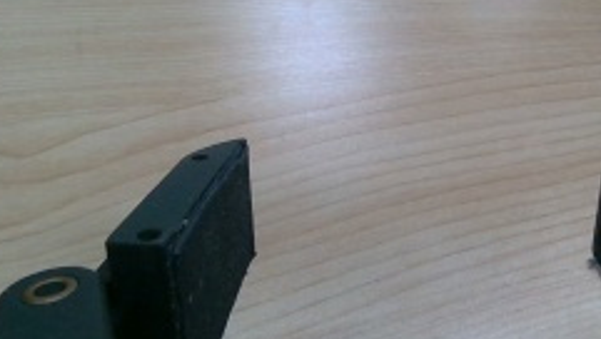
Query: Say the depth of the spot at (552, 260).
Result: 14 cm
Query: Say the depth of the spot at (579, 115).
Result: 18 cm
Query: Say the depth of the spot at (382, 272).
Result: 14 cm
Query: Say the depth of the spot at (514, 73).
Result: 20 cm
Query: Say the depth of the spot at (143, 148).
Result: 17 cm
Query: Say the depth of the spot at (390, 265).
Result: 14 cm
